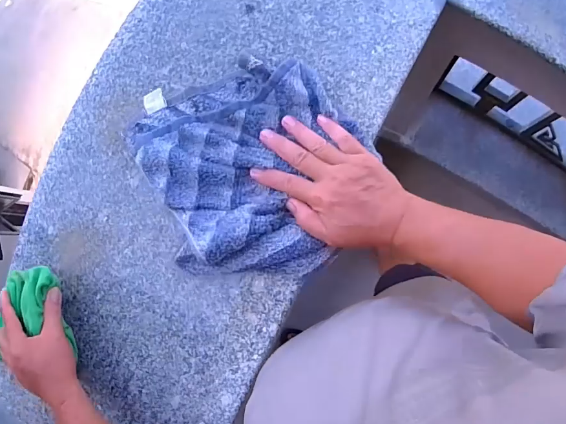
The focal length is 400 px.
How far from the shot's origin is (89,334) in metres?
0.477

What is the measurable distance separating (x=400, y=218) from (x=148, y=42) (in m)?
0.414

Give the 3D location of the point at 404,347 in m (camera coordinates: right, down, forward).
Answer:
(0.094, 0.106, 0.288)

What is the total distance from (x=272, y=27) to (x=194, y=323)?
0.390 m

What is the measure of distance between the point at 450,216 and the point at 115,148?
1.383 ft

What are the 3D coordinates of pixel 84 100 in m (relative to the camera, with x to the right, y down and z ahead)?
(-0.288, -0.167, 0.510)

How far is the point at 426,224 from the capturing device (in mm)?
393

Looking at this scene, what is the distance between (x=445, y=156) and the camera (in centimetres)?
116.2

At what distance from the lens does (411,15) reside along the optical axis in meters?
0.470

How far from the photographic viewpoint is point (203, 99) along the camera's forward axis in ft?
1.569

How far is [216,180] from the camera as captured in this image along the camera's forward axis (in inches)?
18.31

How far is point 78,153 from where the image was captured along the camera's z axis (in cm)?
50.4

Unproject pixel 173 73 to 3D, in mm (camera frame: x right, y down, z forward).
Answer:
(-148, -187, 497)

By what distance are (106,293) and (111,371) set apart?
0.106 m

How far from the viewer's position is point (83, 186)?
19.61 inches

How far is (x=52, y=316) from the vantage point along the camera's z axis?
41.5 cm
